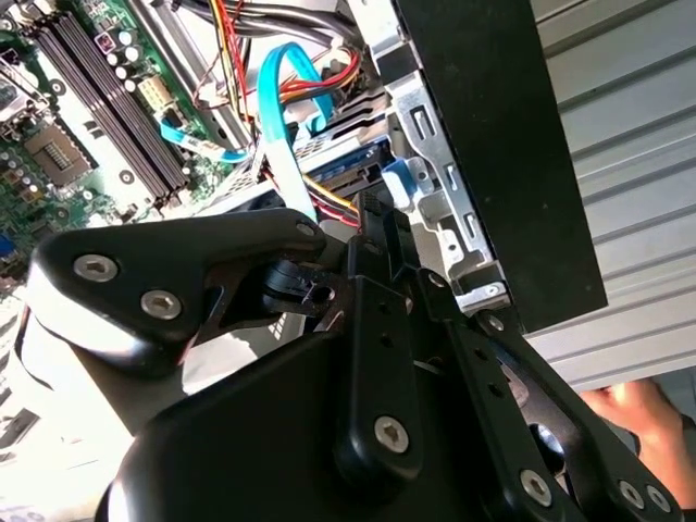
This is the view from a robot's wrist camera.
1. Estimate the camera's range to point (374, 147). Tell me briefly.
In camera coordinates, point (374, 147) has a depth of 17.6 cm.
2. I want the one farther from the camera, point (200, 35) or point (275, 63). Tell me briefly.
Of point (200, 35) and point (275, 63), the one with the larger depth is point (200, 35).
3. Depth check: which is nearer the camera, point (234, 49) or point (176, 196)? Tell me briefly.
Between point (234, 49) and point (176, 196), the lens is nearest to point (234, 49).
